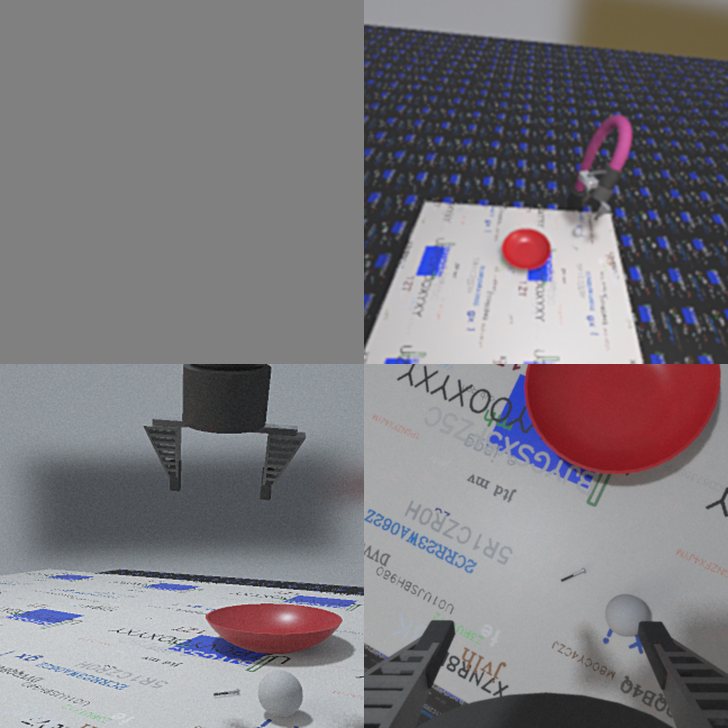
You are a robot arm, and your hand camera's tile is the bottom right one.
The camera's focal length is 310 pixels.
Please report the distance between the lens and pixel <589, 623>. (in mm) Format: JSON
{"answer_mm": 319}
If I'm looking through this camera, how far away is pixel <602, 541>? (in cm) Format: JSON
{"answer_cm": 32.4}
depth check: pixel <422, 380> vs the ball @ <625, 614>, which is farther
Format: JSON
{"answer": "pixel <422, 380>"}
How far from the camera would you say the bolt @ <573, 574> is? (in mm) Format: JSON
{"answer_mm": 321}
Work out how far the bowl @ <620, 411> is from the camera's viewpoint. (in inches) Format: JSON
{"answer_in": 12.9}
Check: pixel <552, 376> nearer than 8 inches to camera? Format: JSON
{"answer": false}
